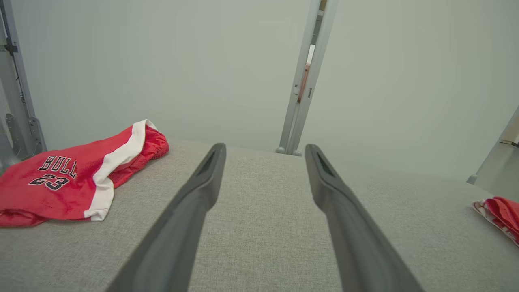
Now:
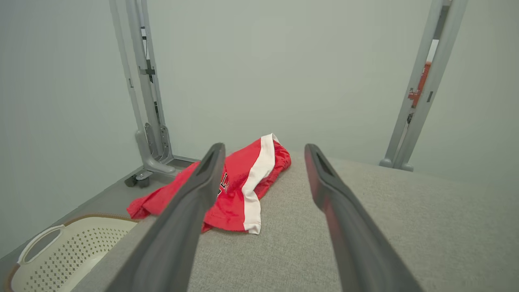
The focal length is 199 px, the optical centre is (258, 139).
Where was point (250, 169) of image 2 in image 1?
[105, 155]
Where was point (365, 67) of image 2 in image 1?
[257, 63]
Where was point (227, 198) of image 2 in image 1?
[76, 188]
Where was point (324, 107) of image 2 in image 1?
[224, 99]
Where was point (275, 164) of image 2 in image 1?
[144, 150]
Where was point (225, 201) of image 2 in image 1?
[72, 191]
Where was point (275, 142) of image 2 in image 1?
[149, 128]
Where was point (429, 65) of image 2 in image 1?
[307, 66]
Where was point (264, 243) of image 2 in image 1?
[107, 228]
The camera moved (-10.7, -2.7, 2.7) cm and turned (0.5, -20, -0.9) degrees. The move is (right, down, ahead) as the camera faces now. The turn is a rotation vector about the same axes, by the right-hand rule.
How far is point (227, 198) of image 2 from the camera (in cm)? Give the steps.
Match in image 1: (76, 188)
Lens distortion: too large to triangulate
Estimated depth: about 32.9 cm
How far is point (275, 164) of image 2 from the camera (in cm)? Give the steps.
Match in image 1: (144, 150)
Lens distortion: small
With the camera's turn undone = (144, 150) rotated by (-0.5, 20, 0.9) degrees = (223, 149)
Disparity in x = 223 - 275 = -52 px
Pixels from centre = 223 - 258 = -35 px
Depth = (focal length * move right - pixels from centre * move ahead) / disparity = (199 * (-10.7) - (-35) * 2.7) / (-52) = (-2129.3 - (-94.5)) / (-52) = -2034.8 / (-52) = 39.1 cm
